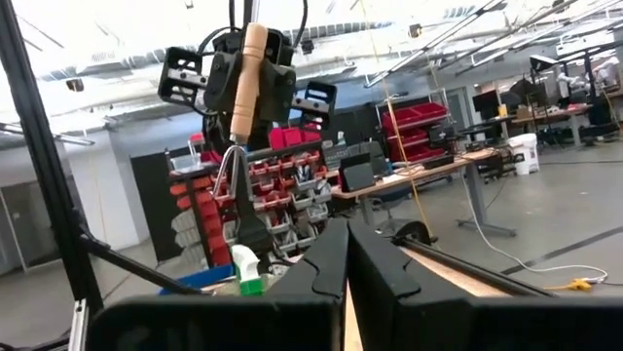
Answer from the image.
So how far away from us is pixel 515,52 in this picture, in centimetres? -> 510.4 centimetres
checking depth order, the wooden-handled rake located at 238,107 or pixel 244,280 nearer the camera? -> the wooden-handled rake located at 238,107
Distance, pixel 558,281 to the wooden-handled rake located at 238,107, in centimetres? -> 246.3 centimetres
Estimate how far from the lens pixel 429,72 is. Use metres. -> 5.230 metres
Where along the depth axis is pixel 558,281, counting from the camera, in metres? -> 1.976 metres
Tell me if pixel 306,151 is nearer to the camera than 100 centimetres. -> no
